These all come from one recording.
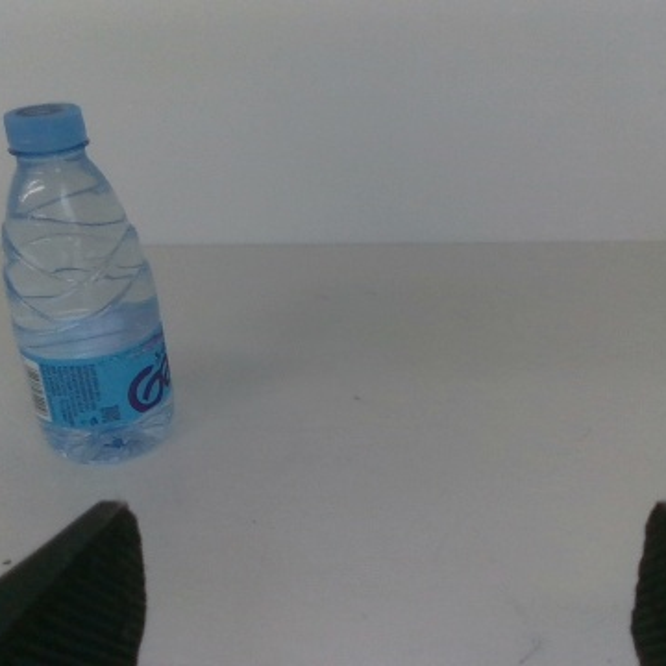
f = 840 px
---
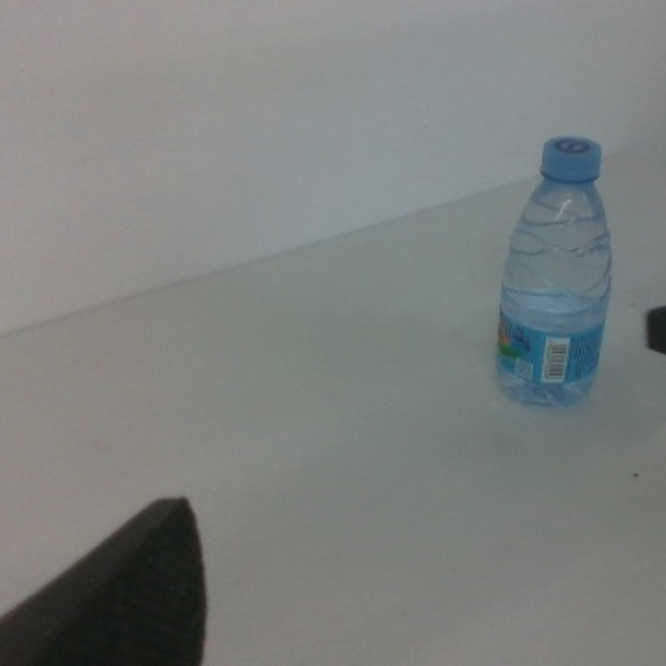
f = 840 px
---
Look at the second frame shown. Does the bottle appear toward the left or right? right
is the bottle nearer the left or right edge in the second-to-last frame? left
